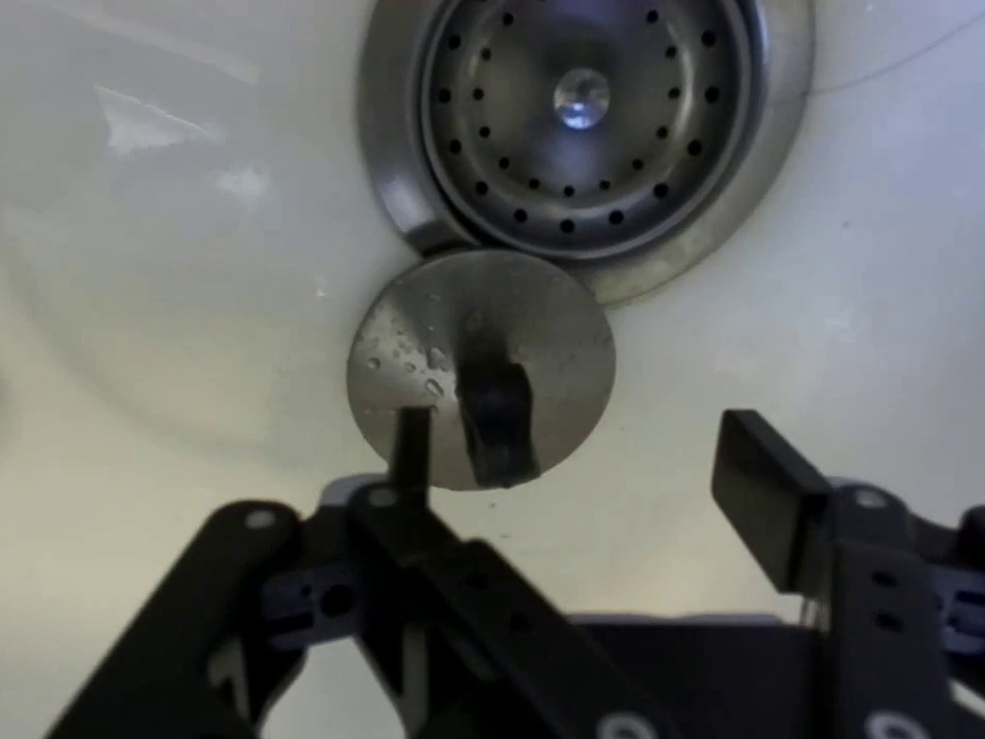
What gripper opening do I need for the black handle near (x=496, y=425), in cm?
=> 1.7 cm
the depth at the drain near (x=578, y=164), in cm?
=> 19.3 cm
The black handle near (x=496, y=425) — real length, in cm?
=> 3.2 cm
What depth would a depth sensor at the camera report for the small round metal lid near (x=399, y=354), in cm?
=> 20.2 cm
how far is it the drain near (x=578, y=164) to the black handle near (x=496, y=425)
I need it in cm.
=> 7.1 cm
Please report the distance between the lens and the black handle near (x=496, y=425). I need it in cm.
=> 18.1 cm
